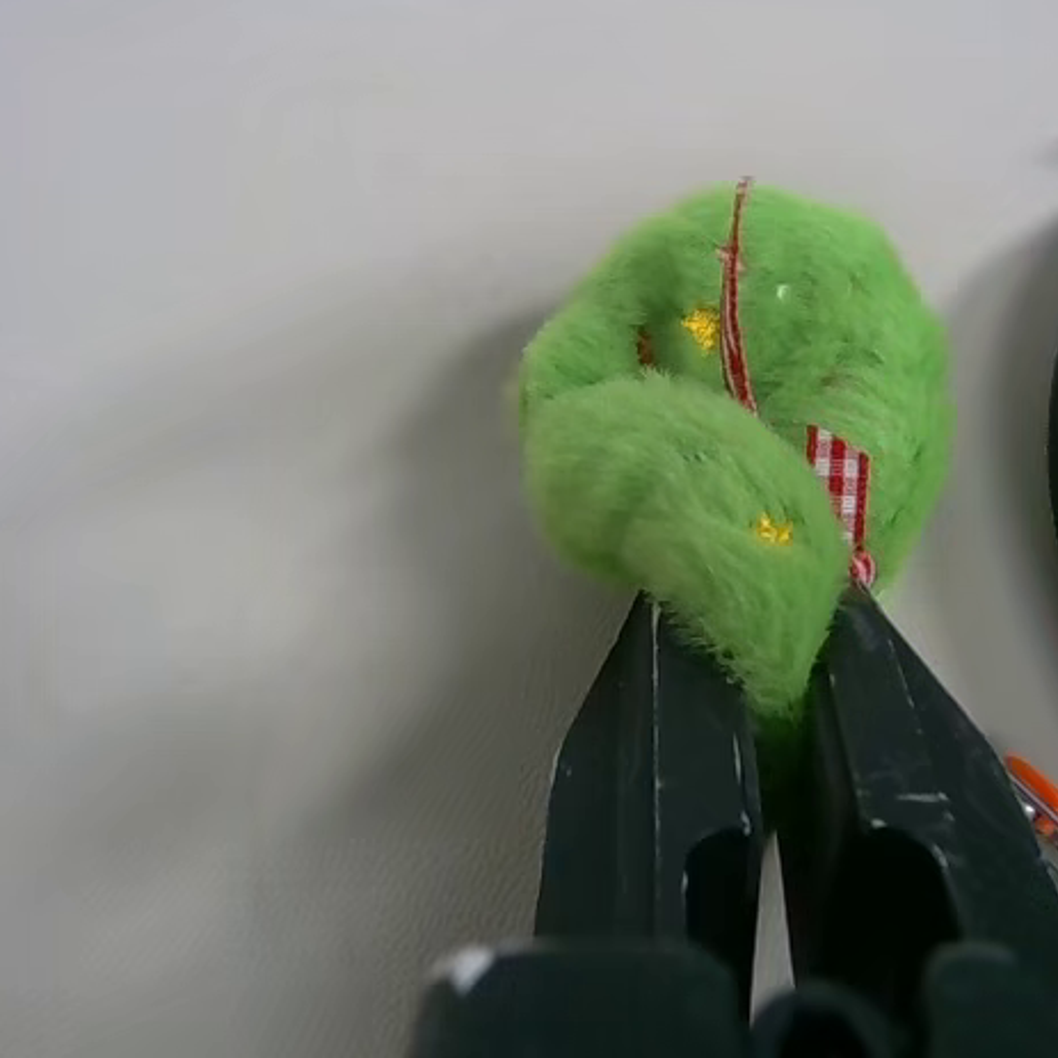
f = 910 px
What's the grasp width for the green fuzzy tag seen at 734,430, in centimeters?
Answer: 5.0 cm.
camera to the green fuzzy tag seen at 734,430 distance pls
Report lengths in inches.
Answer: 3.3 in.
